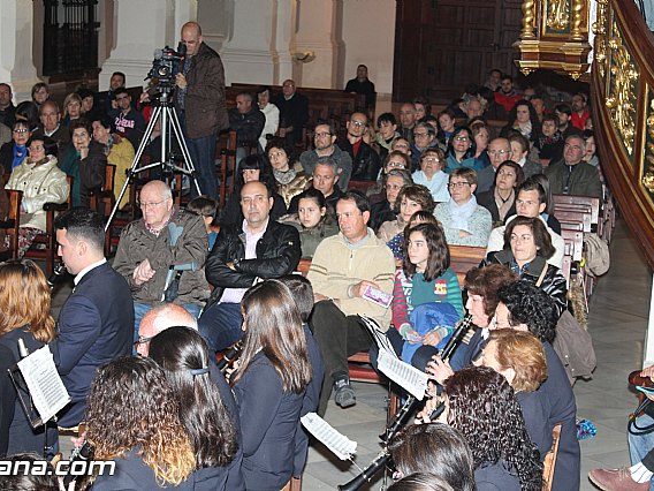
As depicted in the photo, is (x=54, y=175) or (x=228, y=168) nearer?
(x=54, y=175)

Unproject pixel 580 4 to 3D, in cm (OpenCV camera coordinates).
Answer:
(189, -179, 856)

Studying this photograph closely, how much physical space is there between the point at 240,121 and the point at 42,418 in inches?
423

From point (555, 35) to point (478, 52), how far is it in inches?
650

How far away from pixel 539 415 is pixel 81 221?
7.75 feet

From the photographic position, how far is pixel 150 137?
11509 millimetres

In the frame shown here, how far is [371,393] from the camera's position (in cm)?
771

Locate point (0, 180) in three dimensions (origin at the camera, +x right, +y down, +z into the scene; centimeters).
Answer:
(-258, -51, 905)

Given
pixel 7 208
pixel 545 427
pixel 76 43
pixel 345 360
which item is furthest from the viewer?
pixel 76 43

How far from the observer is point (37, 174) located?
992 cm

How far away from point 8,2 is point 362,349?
8.42 m

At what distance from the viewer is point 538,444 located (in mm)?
4527

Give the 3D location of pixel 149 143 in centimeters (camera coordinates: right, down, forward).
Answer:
(-187, -107, 1205)

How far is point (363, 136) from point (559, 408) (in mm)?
8057

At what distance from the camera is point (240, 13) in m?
20.2

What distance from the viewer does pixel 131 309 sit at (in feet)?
18.3

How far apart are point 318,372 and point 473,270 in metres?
1.07

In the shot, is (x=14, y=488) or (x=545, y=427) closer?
(x=14, y=488)

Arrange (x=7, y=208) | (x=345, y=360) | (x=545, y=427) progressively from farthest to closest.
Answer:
(x=7, y=208)
(x=345, y=360)
(x=545, y=427)

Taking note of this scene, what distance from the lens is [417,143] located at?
12.1 meters

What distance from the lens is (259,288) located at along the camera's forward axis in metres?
4.66

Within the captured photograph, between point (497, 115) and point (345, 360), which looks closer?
point (345, 360)

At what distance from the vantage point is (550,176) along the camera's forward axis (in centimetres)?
1126
